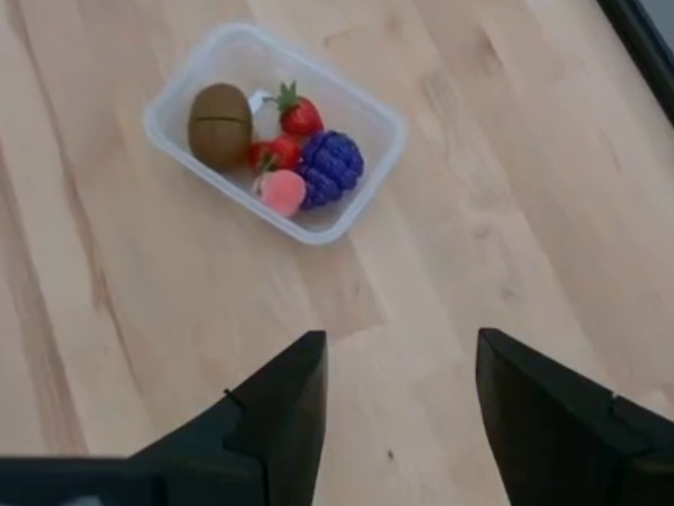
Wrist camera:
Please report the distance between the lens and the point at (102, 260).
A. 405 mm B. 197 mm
A
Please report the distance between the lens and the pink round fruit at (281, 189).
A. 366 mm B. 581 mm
A
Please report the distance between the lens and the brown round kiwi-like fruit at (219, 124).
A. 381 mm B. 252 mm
A
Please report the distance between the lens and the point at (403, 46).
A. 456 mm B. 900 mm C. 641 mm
A
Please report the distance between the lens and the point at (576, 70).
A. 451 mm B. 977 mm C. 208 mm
A
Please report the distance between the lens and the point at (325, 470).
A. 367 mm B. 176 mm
A
